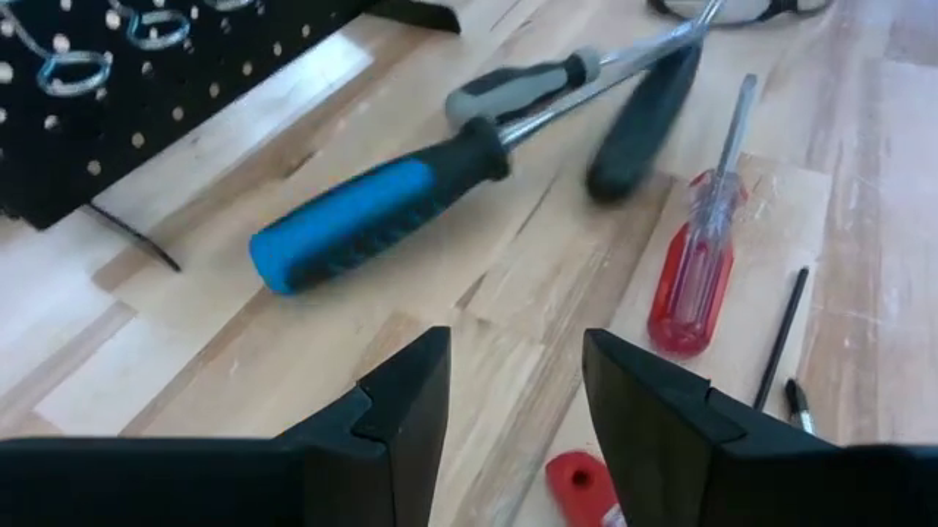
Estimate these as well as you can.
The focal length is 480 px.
Suppose the picture is rotated 360 degrees. Which side of the gripper would the handle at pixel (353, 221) then be on, right or left?
A. right B. left
B
Should someone who says the handle appears left of the gripper in the wrist camera view be corrected?
A. no B. yes
A
If this photo were printed on thin paper, held up to a light and viewed from the back, on which side would the peg board at pixel (79, 139) be: left or right?
A. right B. left
A
